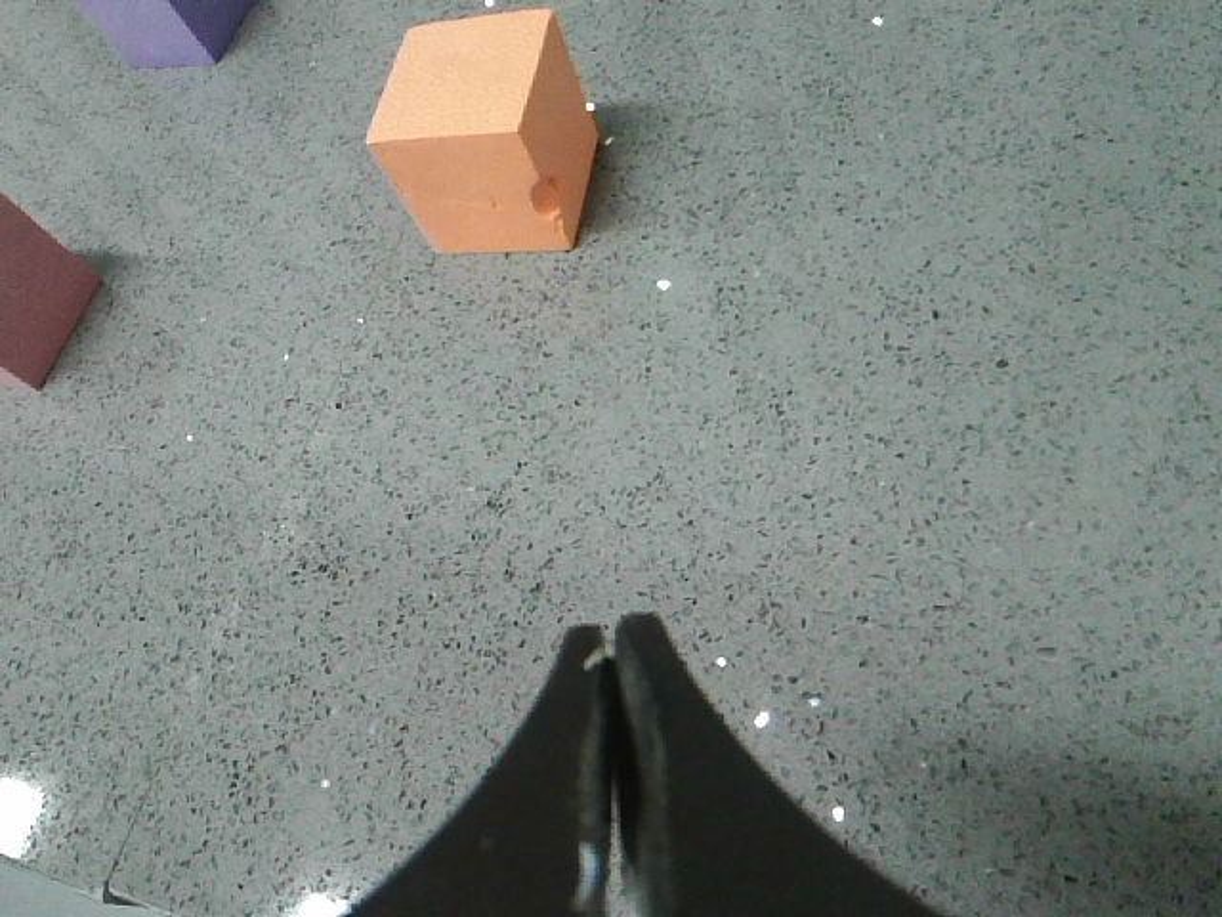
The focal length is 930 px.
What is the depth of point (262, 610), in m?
0.327
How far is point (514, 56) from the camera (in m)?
0.335
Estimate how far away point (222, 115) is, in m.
0.481
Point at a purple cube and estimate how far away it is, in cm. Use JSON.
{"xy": [155, 33], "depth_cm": 49.7}
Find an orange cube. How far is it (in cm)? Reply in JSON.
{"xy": [482, 132], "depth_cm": 32.1}
